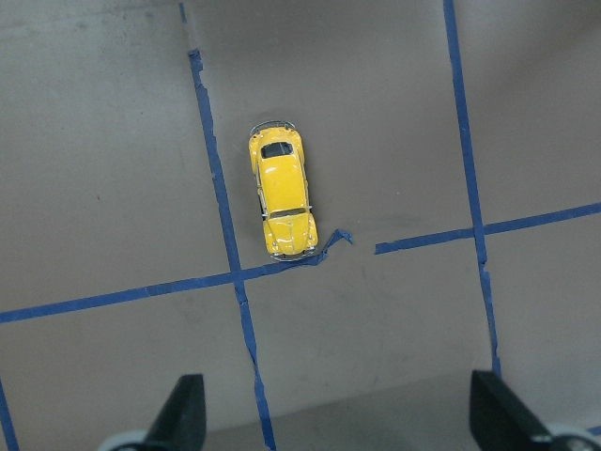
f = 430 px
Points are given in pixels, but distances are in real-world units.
(1) How far is the spot at pixel <189, 122> away from the spot at pixel <180, 85>? Tell me briefly.
Solution: ~1.3 in
(2) How far is the spot at pixel <202, 331> away from the spot at pixel <416, 209>? Tell me briefly.
Solution: ~9.4 in
(3) How far is the spot at pixel <61, 146> away from the spot at pixel <146, 209>? Tell me briefly.
Solution: ~3.7 in
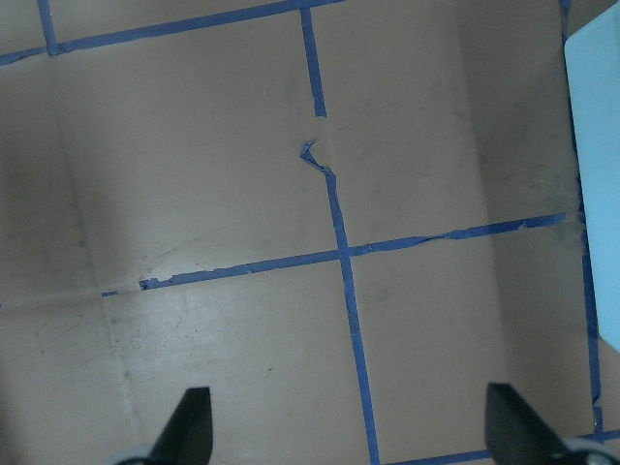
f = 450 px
(4) How far is the spot at pixel <46, 31> away from the spot at pixel <486, 211>? Tell me briefly.
Solution: ~18.0 in
(5) How far is the spot at pixel <159, 146> away from the spot at pixel <93, 291>? Tell me briefly.
Solution: ~6.5 in
(6) How far is the spot at pixel <349, 283> away from the spot at pixel <243, 430>? Tell me briefly.
Solution: ~7.8 in
